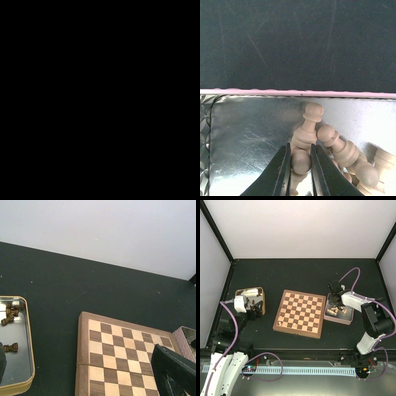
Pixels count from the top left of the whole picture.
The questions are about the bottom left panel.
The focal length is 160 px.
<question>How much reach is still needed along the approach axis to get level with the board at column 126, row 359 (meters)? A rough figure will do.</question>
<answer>Along the tool axis, the board at column 126, row 359 sits beyond the tool tip by 0.20m.</answer>
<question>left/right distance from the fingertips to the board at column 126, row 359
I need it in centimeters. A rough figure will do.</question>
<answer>Lining my fingers up with the board at column 126, row 359 takes a sideways move of 11cm right.</answer>
